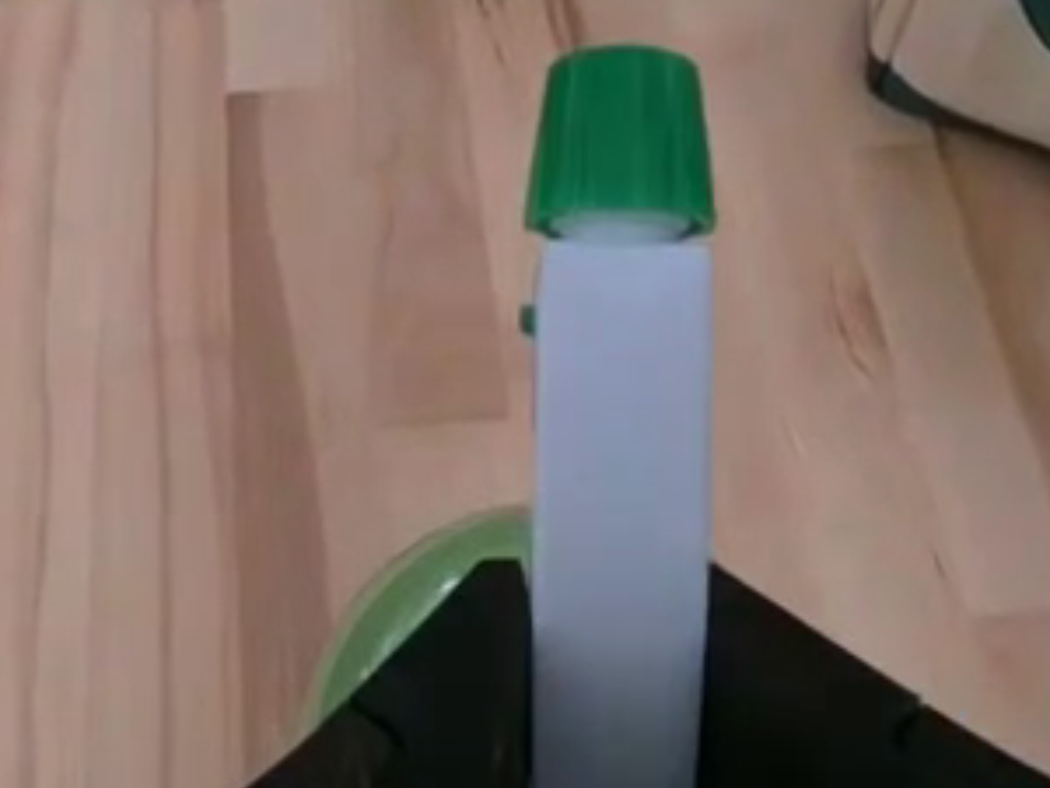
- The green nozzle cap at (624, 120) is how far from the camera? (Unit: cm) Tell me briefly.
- The green nozzle cap at (624, 120) sits 8.8 cm from the camera.
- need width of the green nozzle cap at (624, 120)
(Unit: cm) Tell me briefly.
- The green nozzle cap at (624, 120) is approximately 1.3 cm in width.
